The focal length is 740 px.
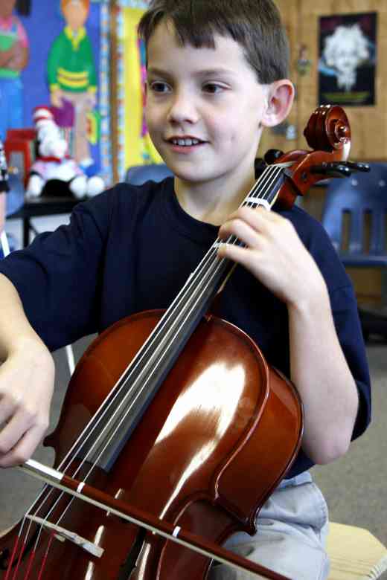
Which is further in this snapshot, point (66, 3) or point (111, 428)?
point (66, 3)

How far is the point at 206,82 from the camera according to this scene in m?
0.80

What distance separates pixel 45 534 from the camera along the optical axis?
628 millimetres

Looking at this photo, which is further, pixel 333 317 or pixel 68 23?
pixel 68 23

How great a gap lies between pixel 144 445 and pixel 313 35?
12.4 ft

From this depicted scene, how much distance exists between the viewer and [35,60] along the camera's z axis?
3082 millimetres

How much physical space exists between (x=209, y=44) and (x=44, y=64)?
252cm

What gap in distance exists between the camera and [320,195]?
3.85 meters

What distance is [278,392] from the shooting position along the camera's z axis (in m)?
0.71

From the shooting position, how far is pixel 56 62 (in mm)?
3205

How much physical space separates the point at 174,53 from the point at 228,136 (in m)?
0.11

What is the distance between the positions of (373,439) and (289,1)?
2.73m

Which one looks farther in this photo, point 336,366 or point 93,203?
point 93,203

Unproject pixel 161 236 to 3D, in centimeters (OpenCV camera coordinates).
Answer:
(-4, -6, 91)

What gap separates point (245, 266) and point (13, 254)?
32 centimetres

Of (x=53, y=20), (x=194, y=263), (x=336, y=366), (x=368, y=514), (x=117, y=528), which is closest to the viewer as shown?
(x=117, y=528)

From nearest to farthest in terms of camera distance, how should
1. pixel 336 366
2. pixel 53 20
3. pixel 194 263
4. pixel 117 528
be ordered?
1. pixel 117 528
2. pixel 336 366
3. pixel 194 263
4. pixel 53 20

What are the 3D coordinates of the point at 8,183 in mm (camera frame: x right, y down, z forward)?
(-548, -317, 2203)

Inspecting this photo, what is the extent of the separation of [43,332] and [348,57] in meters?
3.51

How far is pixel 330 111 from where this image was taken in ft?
2.97

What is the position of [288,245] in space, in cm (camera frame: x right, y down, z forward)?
(9, -4, 70)

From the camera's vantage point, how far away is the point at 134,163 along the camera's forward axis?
3.76 m

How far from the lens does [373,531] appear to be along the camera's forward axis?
5.55 ft
